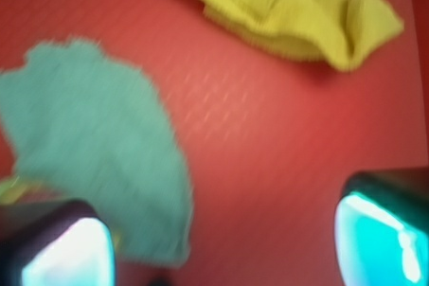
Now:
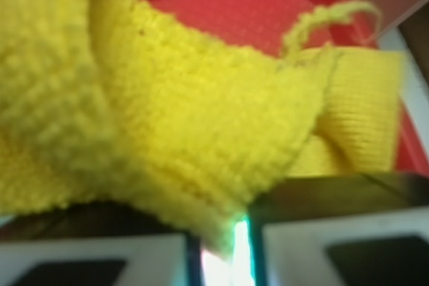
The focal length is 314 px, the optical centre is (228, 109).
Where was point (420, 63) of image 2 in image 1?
out of view
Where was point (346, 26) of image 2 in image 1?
out of view
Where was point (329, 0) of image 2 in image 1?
out of view
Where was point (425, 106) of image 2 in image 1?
out of view
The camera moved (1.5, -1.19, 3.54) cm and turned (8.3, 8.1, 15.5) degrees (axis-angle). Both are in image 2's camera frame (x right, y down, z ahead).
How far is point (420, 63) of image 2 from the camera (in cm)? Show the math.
Match in image 1: out of view, so can't triangulate
Estimated depth ≈ 21.9 cm
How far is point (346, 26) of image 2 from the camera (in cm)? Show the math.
Match in image 1: out of view, so can't triangulate
Estimated depth ≈ 19.4 cm
